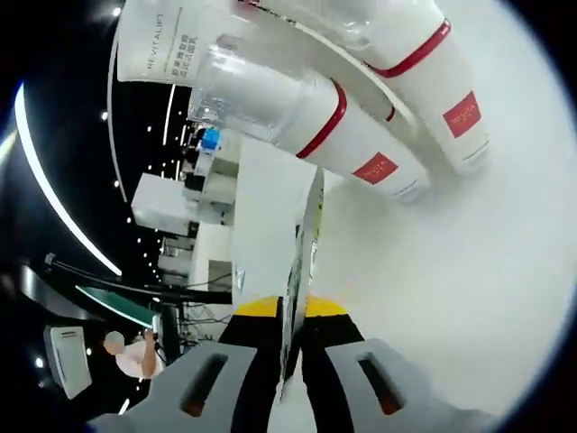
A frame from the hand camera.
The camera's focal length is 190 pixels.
Compute the depth of point column 312, row 303 in camera coordinates. Measure in cm. Answer in a sentence.
Its depth is about 9.4 cm.
Compute the depth of point column 436, row 271 in camera coordinates. Measure in cm. Answer in a sentence.
Its depth is about 7.7 cm.
Compute the depth of point column 176, row 160 in camera coordinates. Measure in cm. Answer in a sentence.
Its depth is about 465.6 cm.
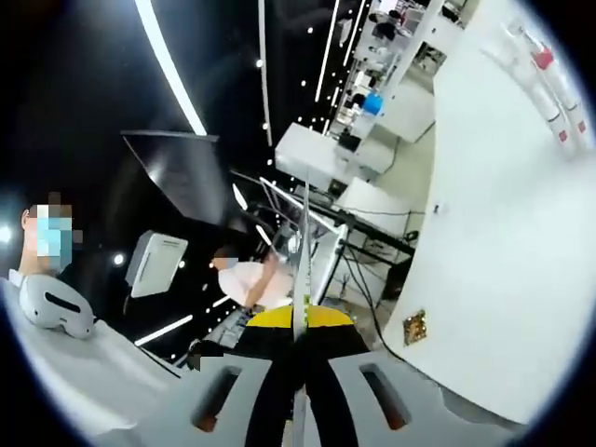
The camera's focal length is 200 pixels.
Compute the depth of point column 405, row 102 in camera coordinates. Measure in cm. Answer in a sentence.
Its depth is about 200.9 cm.
Compute the depth of point column 292, row 146 in camera coordinates. Measure in cm. Answer in a sentence.
Its depth is about 469.6 cm.
Compute the depth of point column 398, row 108 in camera coordinates. Measure in cm. Answer in a sentence.
Its depth is about 215.0 cm.
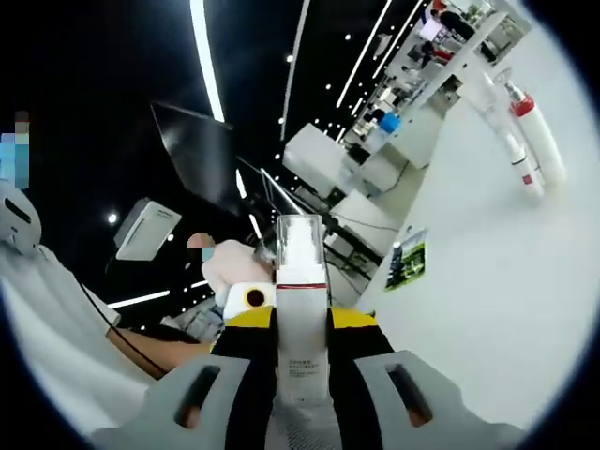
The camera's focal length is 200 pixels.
Compute the depth of point column 276, row 124 in camera coordinates. Measure in cm. Answer in a sentence.
Its depth is about 388.1 cm.
Compute the depth of point column 387, row 372 in camera coordinates. Measure in cm. Answer in a sentence.
Its depth is about 4.8 cm.
Compute the depth of point column 394, row 265 in camera coordinates. Measure in cm. Answer in a sentence.
Its depth is about 42.9 cm.
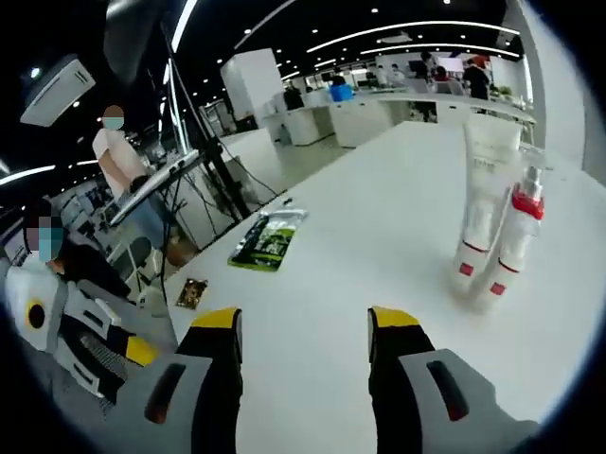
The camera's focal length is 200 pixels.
Compute the depth of point column 214, row 323 in camera coordinates. Measure in cm. Answer in a sentence.
Its depth is about 8.5 cm.
Compute the depth of point column 207, row 367 in camera coordinates. Measure in cm. Answer in a sentence.
Its depth is about 5.2 cm.
Compute the depth of point column 208, row 192 in camera coordinates. Measure in cm. Answer in a sentence.
Its depth is about 165.2 cm.
